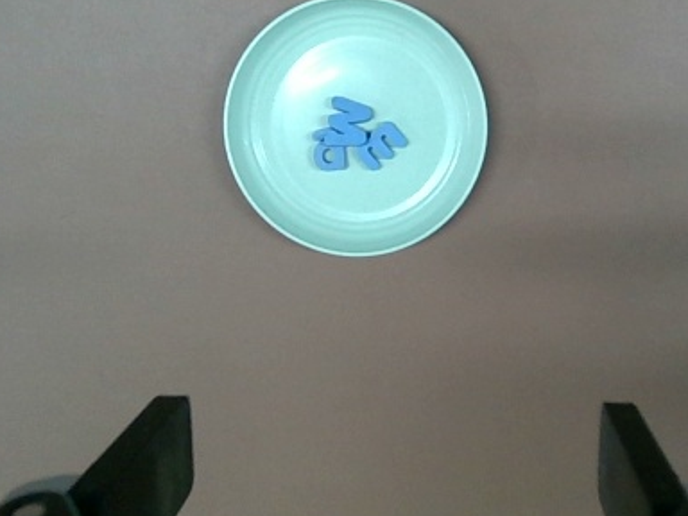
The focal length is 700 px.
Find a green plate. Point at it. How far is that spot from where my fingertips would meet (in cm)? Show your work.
Where the fingertips would meet: pixel (397, 436), depth: about 16.4 cm
Green plate: pixel (353, 183), depth: about 55.5 cm
Forward = object depth - fingertip depth = 55.5 - 16.4 = 39.1 cm
Right of the fingertips: about -5.9 cm
Down from the fingertips: about -5.5 cm
Total distance = sqrt(forward^2 + right^2 + down^2) = sqrt(39.1^2 + (-5.9)^2 + (-5.5)^2) = 39.9 cm
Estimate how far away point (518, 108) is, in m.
0.56
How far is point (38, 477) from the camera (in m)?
0.59
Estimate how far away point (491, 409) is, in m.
0.60
